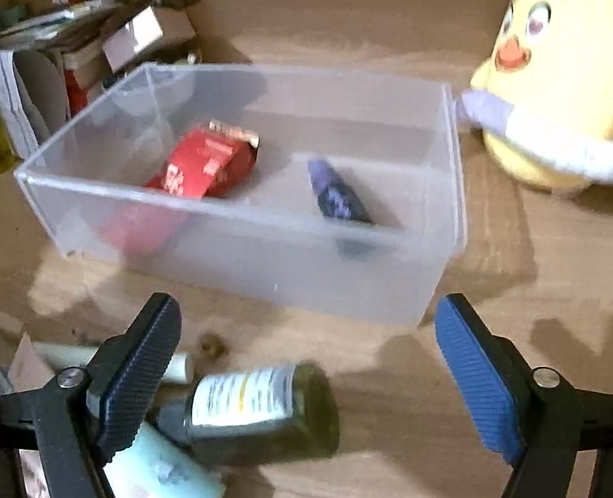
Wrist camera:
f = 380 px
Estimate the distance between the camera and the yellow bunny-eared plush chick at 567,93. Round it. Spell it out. Nineteen centimetres
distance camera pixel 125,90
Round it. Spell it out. Twenty-seven centimetres
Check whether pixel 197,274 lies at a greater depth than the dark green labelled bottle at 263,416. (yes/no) Yes
